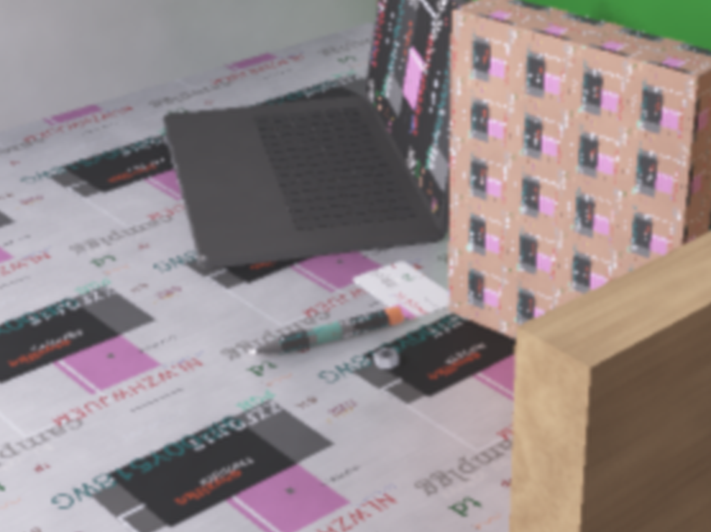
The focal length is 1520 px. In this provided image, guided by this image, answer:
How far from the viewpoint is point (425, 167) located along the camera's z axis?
142.9cm

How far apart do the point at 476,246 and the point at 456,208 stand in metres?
0.04

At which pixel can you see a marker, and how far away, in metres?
(331, 331), 1.235 metres

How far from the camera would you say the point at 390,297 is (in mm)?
1301

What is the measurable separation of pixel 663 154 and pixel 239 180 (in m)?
0.53

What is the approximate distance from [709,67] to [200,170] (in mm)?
609

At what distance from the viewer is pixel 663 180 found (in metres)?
1.08

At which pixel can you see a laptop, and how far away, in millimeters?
(336, 144), 1548 millimeters

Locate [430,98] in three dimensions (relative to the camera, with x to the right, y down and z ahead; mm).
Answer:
(71, -157, 1421)

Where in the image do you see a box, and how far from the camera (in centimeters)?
(574,154), 112.6 centimeters

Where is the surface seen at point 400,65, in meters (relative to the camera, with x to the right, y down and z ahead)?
(0.045, -0.201, 1.525)

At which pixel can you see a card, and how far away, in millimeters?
(405, 290), 1312 millimeters

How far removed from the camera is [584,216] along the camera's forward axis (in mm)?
1142

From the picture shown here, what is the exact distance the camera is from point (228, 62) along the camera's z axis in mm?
1778

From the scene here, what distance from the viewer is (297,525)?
3.409 feet

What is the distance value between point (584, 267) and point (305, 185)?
386mm

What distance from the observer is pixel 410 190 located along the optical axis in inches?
57.32

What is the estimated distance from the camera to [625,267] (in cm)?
113.4
